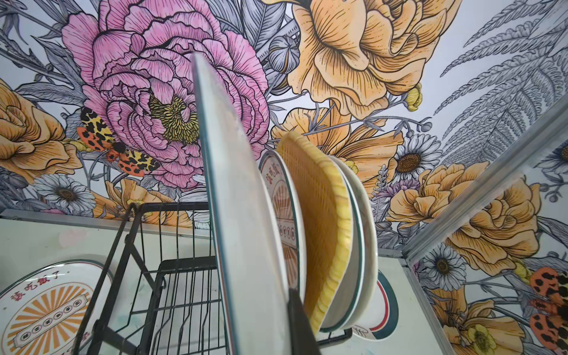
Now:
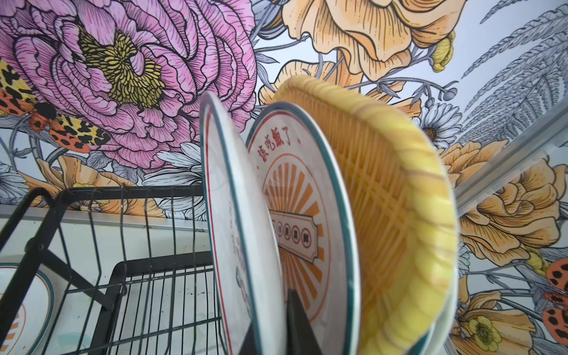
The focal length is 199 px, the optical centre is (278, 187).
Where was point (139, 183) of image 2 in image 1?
[177, 199]
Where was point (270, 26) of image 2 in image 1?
[279, 87]
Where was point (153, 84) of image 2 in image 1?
[194, 127]
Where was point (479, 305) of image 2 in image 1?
[476, 314]
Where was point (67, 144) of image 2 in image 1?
[128, 170]
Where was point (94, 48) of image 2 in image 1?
[157, 106]
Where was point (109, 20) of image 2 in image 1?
[169, 89]
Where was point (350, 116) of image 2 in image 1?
[316, 164]
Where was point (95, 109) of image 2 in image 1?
[152, 145]
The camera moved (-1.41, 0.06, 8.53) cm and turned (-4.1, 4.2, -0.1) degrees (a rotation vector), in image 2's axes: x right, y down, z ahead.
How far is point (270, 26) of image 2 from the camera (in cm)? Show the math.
In image 1: (279, 87)
Lens distortion: small, but non-square pixels can throw off triangulation
Estimated depth: about 25.4 cm
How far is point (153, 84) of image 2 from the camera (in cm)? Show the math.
In image 1: (194, 127)
Lens distortion: small
Without the rotation = (194, 127) rotated by (4.1, -4.2, 0.1) degrees = (174, 108)
Disparity in y = 108 - 84 = 24 px
Pixels from centre = 108 - 187 = -79 px
Depth = (focal length * move down - pixels from centre * move ahead) / disparity = (199 * 0.06 - (-79) * 8.53) / 24 = (11.94 - (-673.87)) / 24 = 685.81 / 24 = 28.6 cm
